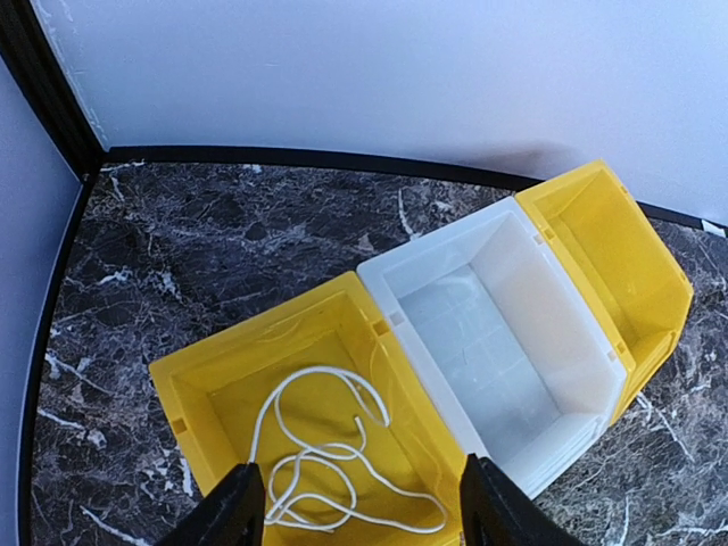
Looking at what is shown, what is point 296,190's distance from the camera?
0.318 m

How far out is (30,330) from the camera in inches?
10.44

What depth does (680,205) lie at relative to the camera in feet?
1.298

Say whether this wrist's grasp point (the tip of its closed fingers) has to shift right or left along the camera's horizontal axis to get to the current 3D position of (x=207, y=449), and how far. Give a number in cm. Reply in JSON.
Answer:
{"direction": "left", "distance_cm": 7.4}

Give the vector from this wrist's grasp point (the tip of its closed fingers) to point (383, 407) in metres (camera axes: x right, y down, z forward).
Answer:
(0.016, 0.029, 0.142)

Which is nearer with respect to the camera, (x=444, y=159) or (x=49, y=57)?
(x=49, y=57)

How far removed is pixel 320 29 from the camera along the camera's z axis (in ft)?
0.781

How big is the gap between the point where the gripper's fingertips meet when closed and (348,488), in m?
0.157

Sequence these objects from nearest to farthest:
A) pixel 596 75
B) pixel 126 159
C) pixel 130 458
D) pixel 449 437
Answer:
pixel 449 437, pixel 130 458, pixel 596 75, pixel 126 159

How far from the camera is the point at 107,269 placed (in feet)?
0.888

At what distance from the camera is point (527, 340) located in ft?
0.887

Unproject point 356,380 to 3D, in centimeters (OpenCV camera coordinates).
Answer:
(0.1, 6.8, 24.6)

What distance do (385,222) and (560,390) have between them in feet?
0.626

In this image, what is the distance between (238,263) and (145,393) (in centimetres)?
11.9

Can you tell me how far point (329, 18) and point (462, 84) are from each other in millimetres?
118

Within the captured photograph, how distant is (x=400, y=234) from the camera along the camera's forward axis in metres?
0.312

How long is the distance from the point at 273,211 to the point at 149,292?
118 mm

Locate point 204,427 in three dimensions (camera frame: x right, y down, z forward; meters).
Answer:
(-0.081, 0.082, 0.188)

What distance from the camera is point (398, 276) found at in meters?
0.231

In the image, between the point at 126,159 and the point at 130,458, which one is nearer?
the point at 130,458

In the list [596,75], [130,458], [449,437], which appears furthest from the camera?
[596,75]

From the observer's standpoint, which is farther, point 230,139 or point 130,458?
point 230,139

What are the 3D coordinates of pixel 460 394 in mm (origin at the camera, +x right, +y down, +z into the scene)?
(75, 85, 262)

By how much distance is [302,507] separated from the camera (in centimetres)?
21.7

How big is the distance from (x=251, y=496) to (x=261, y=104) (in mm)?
307

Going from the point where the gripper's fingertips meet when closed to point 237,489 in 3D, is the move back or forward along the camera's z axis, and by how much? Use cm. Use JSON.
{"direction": "back", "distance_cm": 2.2}
